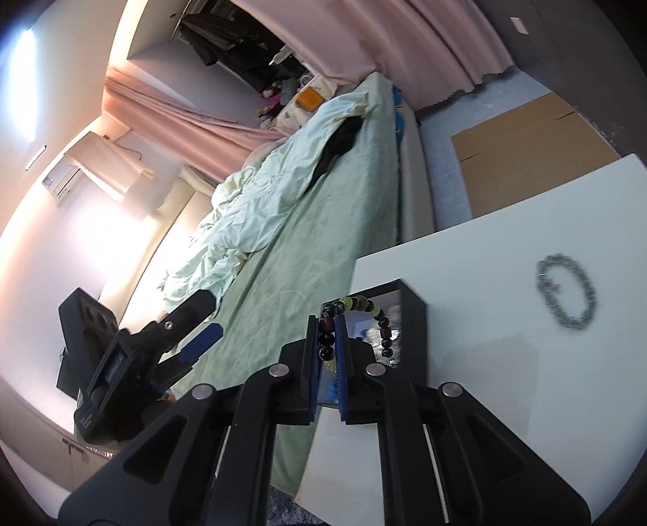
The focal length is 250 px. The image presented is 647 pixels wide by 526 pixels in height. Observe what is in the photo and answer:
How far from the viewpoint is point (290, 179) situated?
743 mm

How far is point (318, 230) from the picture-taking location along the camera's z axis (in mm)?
560

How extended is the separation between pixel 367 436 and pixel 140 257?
2.295 metres

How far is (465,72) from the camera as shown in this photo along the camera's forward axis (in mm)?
970

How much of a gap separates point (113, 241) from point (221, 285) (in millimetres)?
1626

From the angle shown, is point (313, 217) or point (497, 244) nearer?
point (497, 244)

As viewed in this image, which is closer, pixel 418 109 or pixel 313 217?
pixel 313 217

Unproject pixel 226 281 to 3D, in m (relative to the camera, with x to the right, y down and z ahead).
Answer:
(-0.384, 0.086, 0.920)

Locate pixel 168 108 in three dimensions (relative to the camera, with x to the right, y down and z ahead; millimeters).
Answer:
(-1367, -1323, 1553)

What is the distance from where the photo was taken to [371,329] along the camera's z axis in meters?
0.261

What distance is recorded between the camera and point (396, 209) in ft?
1.886

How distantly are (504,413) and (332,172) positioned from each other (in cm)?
69.7

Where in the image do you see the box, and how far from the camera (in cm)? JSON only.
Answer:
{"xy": [413, 324], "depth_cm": 21.1}

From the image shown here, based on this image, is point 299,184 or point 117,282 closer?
point 299,184

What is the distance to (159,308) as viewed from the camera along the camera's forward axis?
123.5 centimetres

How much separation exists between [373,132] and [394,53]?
2.912ft

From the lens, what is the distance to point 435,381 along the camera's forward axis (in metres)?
0.197

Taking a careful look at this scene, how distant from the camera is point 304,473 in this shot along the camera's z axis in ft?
0.735

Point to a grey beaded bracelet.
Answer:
(566, 291)
